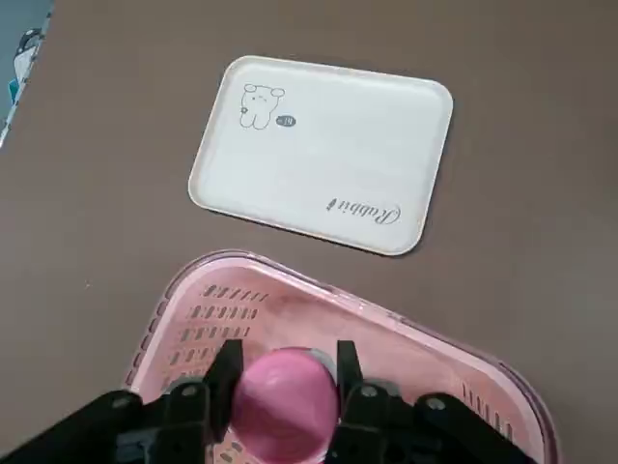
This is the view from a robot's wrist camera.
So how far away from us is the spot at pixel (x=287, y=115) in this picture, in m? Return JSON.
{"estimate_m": 0.500}
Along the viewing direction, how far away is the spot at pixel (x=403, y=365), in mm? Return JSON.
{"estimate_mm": 413}
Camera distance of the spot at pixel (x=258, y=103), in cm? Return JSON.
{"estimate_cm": 51.1}
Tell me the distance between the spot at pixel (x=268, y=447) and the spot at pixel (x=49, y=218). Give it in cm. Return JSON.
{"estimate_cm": 57.5}
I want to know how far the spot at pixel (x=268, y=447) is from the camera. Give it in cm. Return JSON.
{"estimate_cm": 12.3}
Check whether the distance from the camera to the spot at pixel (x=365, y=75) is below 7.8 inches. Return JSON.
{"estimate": false}
